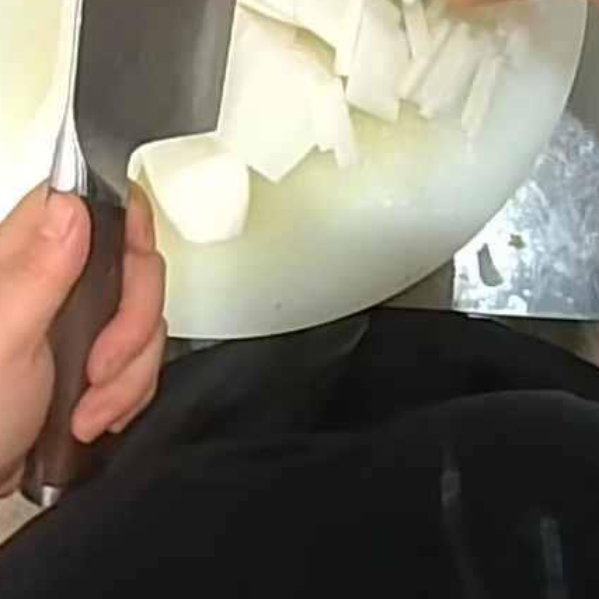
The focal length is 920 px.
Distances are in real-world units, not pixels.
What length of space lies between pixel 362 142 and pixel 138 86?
16.3 centimetres

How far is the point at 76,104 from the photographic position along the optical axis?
293mm

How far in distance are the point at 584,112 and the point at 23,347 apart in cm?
31.9

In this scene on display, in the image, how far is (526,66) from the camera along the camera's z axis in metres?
0.451

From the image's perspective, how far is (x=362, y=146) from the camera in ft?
1.488

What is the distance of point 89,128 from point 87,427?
9.8cm

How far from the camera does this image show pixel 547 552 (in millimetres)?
217

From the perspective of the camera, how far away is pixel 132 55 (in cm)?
30.9

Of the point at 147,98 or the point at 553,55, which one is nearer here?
the point at 147,98

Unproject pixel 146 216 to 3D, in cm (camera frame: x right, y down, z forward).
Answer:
(-5.2, -3.0, 32.9)

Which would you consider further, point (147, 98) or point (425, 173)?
point (425, 173)

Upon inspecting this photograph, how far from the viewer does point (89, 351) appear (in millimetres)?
325

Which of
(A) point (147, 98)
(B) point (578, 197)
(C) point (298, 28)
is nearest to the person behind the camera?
(A) point (147, 98)

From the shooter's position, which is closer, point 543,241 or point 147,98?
point 147,98

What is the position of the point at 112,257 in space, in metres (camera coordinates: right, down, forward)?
(-0.063, -0.016, 0.327)

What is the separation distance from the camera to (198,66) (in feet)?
1.145

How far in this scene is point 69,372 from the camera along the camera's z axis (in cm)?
32.5

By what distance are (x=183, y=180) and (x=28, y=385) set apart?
182 millimetres

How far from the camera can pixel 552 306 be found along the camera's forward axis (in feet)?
1.587

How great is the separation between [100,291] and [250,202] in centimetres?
14.9

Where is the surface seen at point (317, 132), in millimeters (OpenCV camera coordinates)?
(9, -82, 447)

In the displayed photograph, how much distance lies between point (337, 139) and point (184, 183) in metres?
0.079

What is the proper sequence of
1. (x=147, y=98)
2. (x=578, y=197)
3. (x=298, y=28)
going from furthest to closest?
(x=578, y=197), (x=298, y=28), (x=147, y=98)
